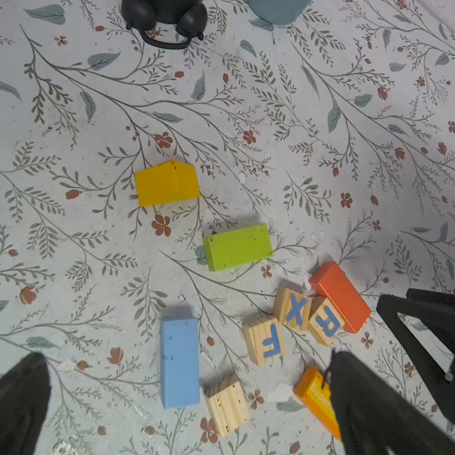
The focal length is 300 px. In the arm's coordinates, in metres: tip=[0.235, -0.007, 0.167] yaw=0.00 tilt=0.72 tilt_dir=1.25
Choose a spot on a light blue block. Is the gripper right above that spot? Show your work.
Light blue block: at (180, 362)
Where the gripper would land: (138, 306)
Offset right in the image ~ 0.033 m
Offset up in the image ~ -0.040 m
Image right, in the arm's axes = (cos(yaw), sin(yaw)) = (cos(0.00), sin(0.00)) = (1.000, 0.000)
Image up, in the arm's axes = (-sin(yaw), cos(yaw)) = (0.000, 1.000)
Move = offset right * image right + offset up * image up = 0.033 * (1.000, 0.000) + (-0.040) * (0.000, 1.000) = (0.033, -0.040) m
Goal = tip + move = (0.235, -0.007) + (0.033, -0.040) = (0.268, -0.047) m
Length of the move = sqrt(0.033**2 + (-0.040)**2) = 0.052 m
Lined up (within 0.02 m)? 0.052 >= 0.02, so no
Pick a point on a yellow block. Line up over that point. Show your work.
Yellow block: at (167, 183)
Where the gripper would land: (138, 306)
Offset right in the image ~ 0.019 m
Offset up in the image ~ 0.094 m
Image right, in the arm's axes = (cos(yaw), sin(yaw)) = (cos(0.00), sin(0.00)) = (1.000, 0.000)
Image up, in the arm's axes = (-sin(yaw), cos(yaw)) = (0.000, 1.000)
Move = offset right * image right + offset up * image up = 0.019 * (1.000, 0.000) + 0.094 * (0.000, 1.000) = (0.019, 0.094) m
Goal = tip + move = (0.235, -0.007) + (0.019, 0.094) = (0.254, 0.087) m
Length of the move = sqrt(0.019**2 + 0.094**2) = 0.096 m
Lined up before moving (within 0.02 m)? 0.096 >= 0.02, so no
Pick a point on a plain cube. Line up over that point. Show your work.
Plain cube: at (227, 406)
Where the gripper would land: (138, 306)
Offset right in the image ~ 0.072 m
Offset up in the image ~ -0.074 m
Image right, in the arm's axes = (cos(yaw), sin(yaw)) = (cos(0.00), sin(0.00)) = (1.000, 0.000)
Image up, in the arm's axes = (-sin(yaw), cos(yaw)) = (0.000, 1.000)
Move = offset right * image right + offset up * image up = 0.072 * (1.000, 0.000) + (-0.074) * (0.000, 1.000) = (0.072, -0.074) m
Goal = tip + move = (0.235, -0.007) + (0.072, -0.074) = (0.307, -0.081) m
Length of the move = sqrt(0.072**2 + (-0.074)**2) = 0.103 m
Lined up before moving (within 0.02 m)? 0.103 >= 0.02, so no
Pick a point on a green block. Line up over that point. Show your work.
Green block: at (238, 245)
Where the gripper would land: (138, 306)
Offset right in the image ~ 0.086 m
Offset up in the image ~ 0.047 m
Image right, in the arm's axes = (cos(yaw), sin(yaw)) = (cos(0.00), sin(0.00)) = (1.000, 0.000)
Image up, in the arm's axes = (-sin(yaw), cos(yaw)) = (0.000, 1.000)
Move = offset right * image right + offset up * image up = 0.086 * (1.000, 0.000) + 0.047 * (0.000, 1.000) = (0.086, 0.047) m
Goal = tip + move = (0.235, -0.007) + (0.086, 0.047) = (0.321, 0.040) m
Length of the move = sqrt(0.086**2 + 0.047**2) = 0.098 m
Lined up before moving (within 0.02 m)? 0.098 >= 0.02, so no
